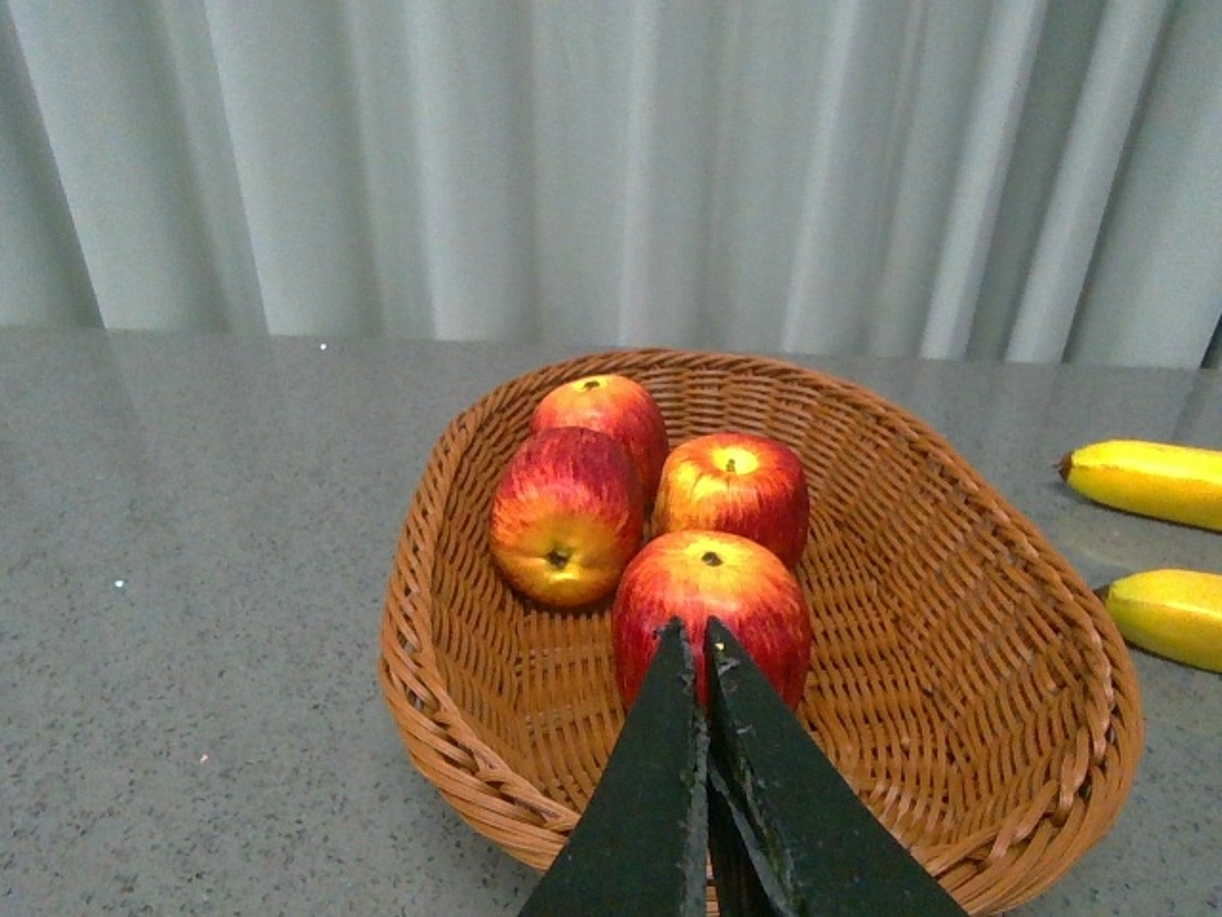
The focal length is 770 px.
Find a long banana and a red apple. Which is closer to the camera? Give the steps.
Long banana: at (1165, 610), depth ≈ 31.6 cm
Red apple: at (694, 574), depth ≈ 24.6 cm
Comparison: 24.6 < 31.6
Answer: red apple
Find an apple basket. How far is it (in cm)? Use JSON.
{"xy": [974, 705], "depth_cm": 26.5}
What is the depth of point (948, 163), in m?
0.591
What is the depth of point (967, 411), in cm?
55.5
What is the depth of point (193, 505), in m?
0.416
